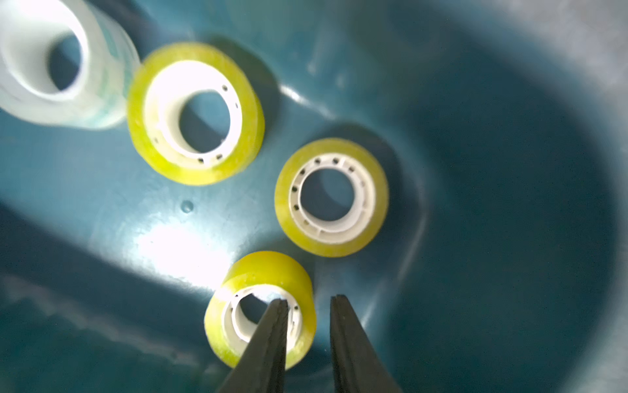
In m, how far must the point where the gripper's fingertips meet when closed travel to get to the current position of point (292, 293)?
0.012

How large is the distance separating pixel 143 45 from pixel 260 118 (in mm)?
59

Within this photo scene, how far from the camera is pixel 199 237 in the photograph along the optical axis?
0.356 ft

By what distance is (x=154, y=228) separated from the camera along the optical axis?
0.107 meters

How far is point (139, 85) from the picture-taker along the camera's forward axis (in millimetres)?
83

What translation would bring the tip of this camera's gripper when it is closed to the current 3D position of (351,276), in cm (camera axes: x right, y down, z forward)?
(2.1, -0.9, 2.1)

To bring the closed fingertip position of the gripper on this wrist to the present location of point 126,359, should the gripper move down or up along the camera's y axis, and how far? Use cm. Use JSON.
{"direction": "down", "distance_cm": 2.2}

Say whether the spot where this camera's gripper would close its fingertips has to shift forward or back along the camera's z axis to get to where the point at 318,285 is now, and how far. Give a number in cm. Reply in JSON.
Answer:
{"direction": "forward", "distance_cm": 2.1}

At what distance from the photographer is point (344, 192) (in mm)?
107

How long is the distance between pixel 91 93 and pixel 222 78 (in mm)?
50

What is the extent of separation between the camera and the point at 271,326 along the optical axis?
0.246 ft

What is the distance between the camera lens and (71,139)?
99 mm

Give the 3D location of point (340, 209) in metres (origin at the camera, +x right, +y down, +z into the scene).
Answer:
(0.015, 0.008, 0.108)

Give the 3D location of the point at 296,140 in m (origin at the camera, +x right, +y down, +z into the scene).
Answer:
(-0.006, -0.022, 0.104)

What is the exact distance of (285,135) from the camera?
4.06 inches

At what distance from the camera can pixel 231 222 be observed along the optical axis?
4.27 inches

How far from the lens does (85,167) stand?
101 millimetres

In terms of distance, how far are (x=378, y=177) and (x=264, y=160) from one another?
0.172ft

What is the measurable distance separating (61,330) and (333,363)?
0.123m

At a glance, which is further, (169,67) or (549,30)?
(549,30)

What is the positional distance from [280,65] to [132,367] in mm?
144

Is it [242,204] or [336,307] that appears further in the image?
[242,204]

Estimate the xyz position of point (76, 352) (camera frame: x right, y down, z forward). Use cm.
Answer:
(-10.1, 6.5, 9.5)

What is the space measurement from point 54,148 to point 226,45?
9.0 cm
